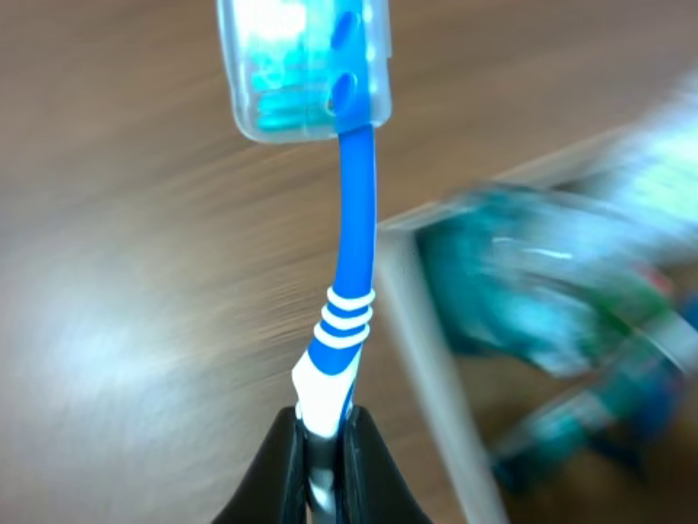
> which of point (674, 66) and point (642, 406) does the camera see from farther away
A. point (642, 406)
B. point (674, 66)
B. point (674, 66)
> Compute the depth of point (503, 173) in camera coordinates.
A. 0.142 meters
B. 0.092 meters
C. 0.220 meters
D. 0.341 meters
D. 0.341 meters
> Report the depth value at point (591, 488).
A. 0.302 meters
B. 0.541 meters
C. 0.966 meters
A. 0.302 meters
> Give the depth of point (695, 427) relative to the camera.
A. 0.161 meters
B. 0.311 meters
B. 0.311 meters
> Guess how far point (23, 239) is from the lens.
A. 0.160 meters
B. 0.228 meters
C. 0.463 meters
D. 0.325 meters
D. 0.325 meters
